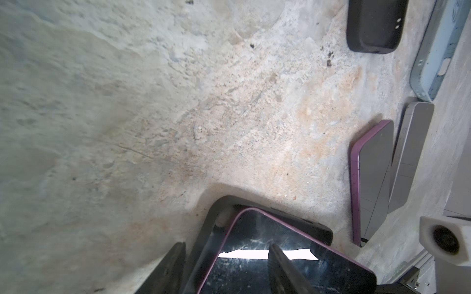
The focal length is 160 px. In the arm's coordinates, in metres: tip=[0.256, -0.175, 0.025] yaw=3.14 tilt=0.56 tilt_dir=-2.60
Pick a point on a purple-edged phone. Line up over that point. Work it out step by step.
Purple-edged phone: pixel (238, 271)
Going straight down, the gripper lands at: (222, 247)
Error right in the image: about 0.010 m
Error up in the image: about -0.018 m
Image right, in the arm's axes = (cos(yaw), sin(yaw)) = (cos(3.14), sin(3.14)) = (-1.000, 0.002)
Image up, in the arm's axes = (-sin(yaw), cos(yaw)) = (-0.002, -1.000)
Move = error right * image right + error up * image up = 0.010 * (-1.000, 0.002) + (-0.018) * (-0.002, -1.000) = (-0.010, 0.018) m
New position = tip + move = (0.256, -0.175) + (-0.010, 0.018) = (0.246, -0.157) m
Distance to move = sqrt((-0.010)^2 + 0.018^2) = 0.021 m
Lined up to begin with (within 0.02 m)? 0.021 >= 0.02, so no
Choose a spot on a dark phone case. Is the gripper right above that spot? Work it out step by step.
Dark phone case: pixel (375, 23)
Going straight down, the gripper lands at: (222, 247)
Error right in the image: about 0.154 m
Error up in the image: about 0.148 m
Image right, in the arm's axes = (cos(yaw), sin(yaw)) = (cos(3.14), sin(3.14)) = (-1.000, 0.002)
Image up, in the arm's axes = (-sin(yaw), cos(yaw)) = (-0.002, -1.000)
Move = error right * image right + error up * image up = 0.154 * (-1.000, 0.002) + 0.148 * (-0.002, -1.000) = (-0.154, -0.148) m
New position = tip + move = (0.256, -0.175) + (-0.154, -0.148) = (0.102, -0.323) m
Distance to move = sqrt((-0.154)^2 + (-0.148)^2) = 0.214 m
Lined up (within 0.02 m)? 0.214 >= 0.02, so no
